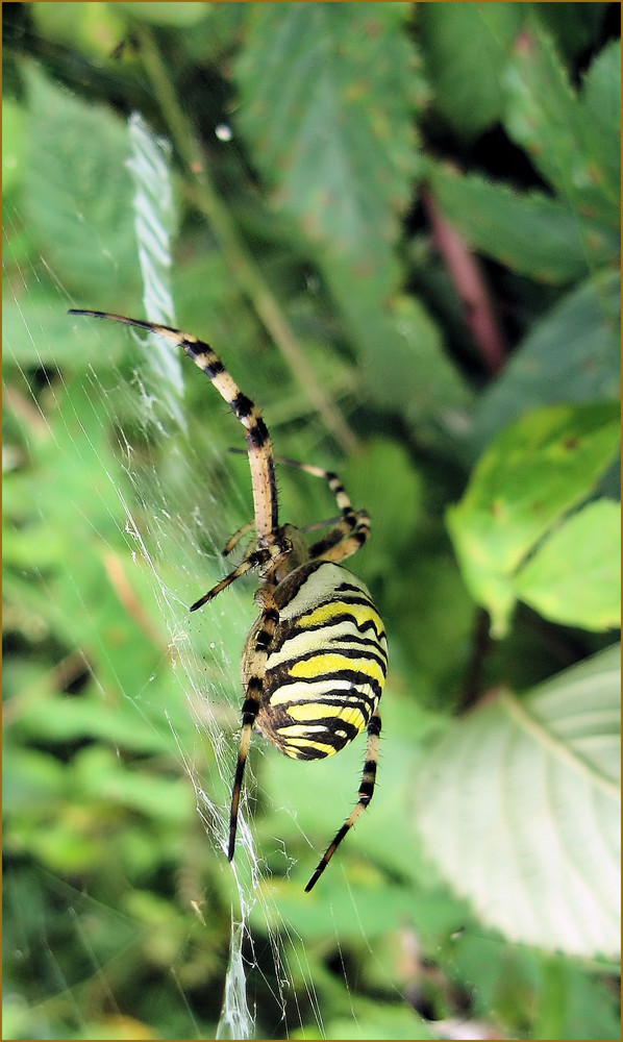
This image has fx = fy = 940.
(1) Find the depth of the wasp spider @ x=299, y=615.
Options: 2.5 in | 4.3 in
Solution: 2.5 in
